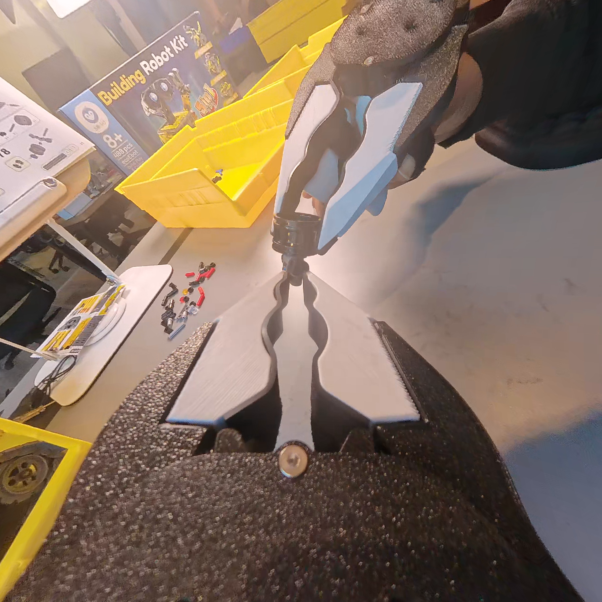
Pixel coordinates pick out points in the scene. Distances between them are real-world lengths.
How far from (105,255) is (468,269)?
9.266ft

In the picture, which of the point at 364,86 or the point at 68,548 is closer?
the point at 68,548

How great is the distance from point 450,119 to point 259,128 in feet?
1.198

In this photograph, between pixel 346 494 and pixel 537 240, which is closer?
pixel 346 494

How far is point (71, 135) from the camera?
323mm

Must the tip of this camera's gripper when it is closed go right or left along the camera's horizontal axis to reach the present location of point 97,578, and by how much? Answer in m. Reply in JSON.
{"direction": "left", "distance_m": 0.031}

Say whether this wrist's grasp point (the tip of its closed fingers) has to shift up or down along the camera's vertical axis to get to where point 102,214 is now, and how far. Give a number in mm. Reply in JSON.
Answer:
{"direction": "up", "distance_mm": 612}

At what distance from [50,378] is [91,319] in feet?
0.301

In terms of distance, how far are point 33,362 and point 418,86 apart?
2.870 meters

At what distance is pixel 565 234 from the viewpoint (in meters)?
0.174

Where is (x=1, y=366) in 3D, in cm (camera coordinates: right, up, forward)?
(-190.2, -41.5, 160.2)

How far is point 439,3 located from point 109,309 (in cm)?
48.1

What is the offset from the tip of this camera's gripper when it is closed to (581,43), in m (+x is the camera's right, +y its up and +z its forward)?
(0.190, 0.160, 0.019)

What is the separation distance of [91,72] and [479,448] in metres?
0.737

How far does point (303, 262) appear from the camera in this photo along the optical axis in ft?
0.494

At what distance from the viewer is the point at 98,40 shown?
454 millimetres

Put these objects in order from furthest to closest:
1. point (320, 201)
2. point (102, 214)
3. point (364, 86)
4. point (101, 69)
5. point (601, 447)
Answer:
point (102, 214), point (101, 69), point (320, 201), point (364, 86), point (601, 447)

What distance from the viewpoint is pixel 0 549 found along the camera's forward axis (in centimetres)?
20.4

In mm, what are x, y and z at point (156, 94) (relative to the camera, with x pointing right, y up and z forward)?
(-280, 401, 491)

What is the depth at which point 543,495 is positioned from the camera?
11.3 centimetres

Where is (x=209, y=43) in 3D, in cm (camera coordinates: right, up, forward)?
(-18.4, 52.0, 51.0)

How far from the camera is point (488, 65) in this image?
17.5 centimetres

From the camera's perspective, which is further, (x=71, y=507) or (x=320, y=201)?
(x=320, y=201)

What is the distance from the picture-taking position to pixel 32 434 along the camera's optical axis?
0.556ft

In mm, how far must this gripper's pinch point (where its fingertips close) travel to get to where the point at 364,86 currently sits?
130

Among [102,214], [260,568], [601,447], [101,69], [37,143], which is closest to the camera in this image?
[260,568]

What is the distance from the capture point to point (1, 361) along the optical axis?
162.3 centimetres
